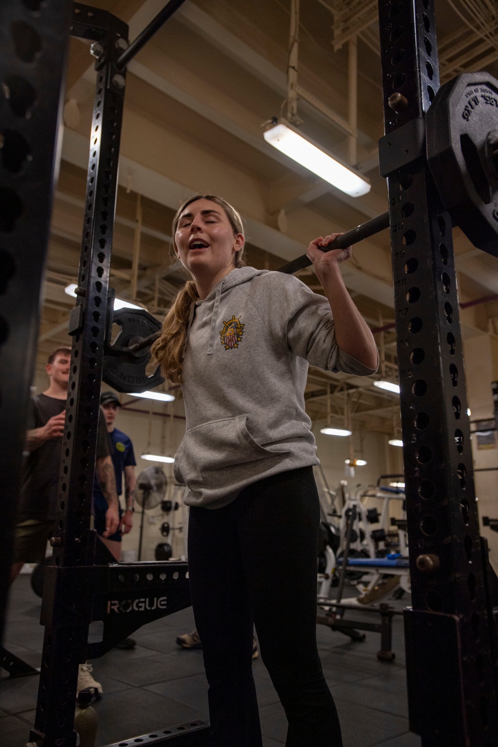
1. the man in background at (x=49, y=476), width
0.49 metres or so.
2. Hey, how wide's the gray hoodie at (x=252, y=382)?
Maybe 0.56 metres.
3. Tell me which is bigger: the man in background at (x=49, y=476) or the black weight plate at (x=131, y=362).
my pick is the man in background
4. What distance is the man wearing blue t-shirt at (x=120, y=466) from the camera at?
About 4.91 metres from the camera.
